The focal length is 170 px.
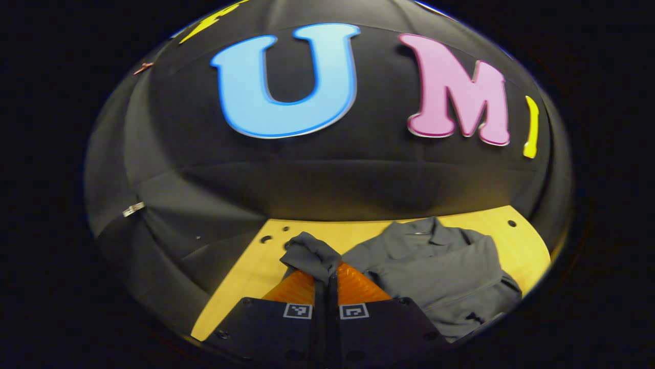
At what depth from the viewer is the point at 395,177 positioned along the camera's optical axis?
37.3cm

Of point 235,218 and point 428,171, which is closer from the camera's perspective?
point 428,171

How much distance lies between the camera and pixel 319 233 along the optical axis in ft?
1.633

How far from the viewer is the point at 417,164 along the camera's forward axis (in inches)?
13.44

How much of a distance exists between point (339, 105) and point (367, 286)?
1.040 ft

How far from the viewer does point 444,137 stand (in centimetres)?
28.4

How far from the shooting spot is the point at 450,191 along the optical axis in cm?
38.3

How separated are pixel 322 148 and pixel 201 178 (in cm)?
40.7

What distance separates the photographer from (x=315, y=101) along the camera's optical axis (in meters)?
0.276

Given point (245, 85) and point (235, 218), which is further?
point (235, 218)

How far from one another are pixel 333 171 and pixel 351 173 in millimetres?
43

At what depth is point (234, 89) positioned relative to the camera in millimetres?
257

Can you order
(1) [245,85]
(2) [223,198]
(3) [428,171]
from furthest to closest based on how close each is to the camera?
(2) [223,198], (3) [428,171], (1) [245,85]

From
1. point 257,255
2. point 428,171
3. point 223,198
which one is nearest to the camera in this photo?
point 428,171

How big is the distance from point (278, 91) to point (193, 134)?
0.292 meters

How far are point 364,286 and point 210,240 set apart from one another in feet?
2.070

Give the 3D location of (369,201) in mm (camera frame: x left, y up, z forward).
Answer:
(-116, -42, 439)

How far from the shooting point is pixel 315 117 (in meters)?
0.296

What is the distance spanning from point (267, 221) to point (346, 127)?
0.461m

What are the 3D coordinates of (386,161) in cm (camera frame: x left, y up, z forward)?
(-13.4, 6.9, 34.7)

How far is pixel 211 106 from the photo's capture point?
27.8cm

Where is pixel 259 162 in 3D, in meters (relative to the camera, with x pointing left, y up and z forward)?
(0.168, 0.073, 0.376)

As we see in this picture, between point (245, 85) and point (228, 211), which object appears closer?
point (245, 85)
